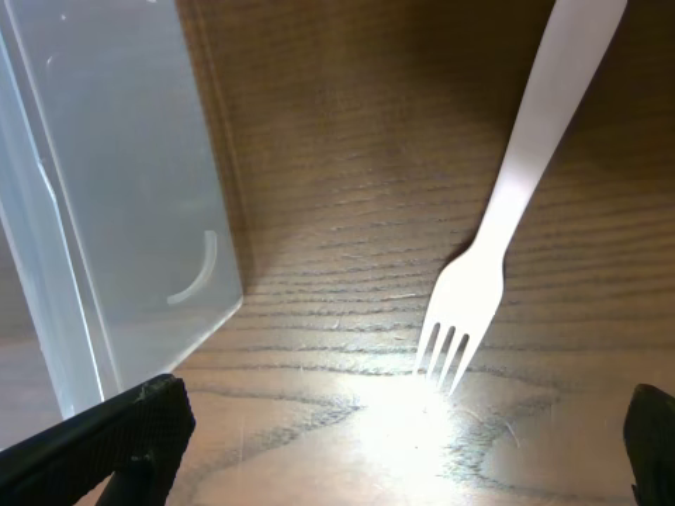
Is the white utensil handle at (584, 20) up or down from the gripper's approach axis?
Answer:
up
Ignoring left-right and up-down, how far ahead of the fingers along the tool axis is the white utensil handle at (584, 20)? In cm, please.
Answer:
9.8
